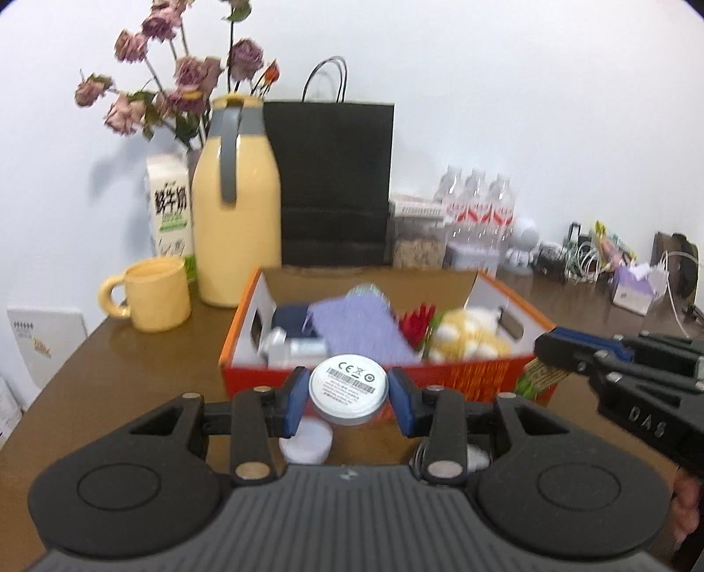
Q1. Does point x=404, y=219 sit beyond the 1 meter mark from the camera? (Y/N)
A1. N

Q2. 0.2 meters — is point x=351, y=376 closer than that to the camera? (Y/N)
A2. Y

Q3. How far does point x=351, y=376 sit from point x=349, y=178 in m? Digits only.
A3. 0.485

